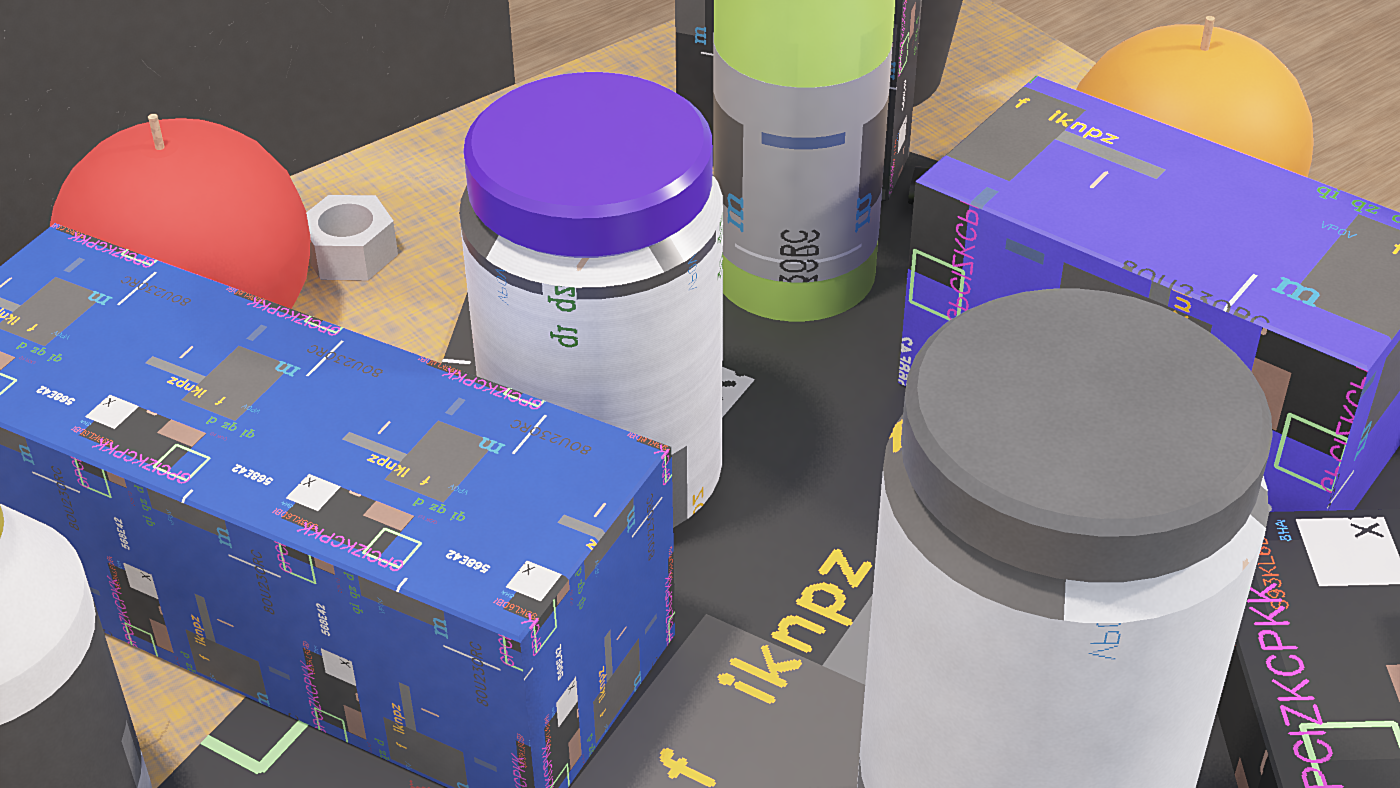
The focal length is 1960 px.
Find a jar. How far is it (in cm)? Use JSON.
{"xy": [1062, 548], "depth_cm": 31.9}
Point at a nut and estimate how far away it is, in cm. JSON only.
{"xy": [350, 237], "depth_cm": 59.8}
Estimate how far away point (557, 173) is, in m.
0.453
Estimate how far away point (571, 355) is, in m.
0.469
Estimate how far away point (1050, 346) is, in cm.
34.7
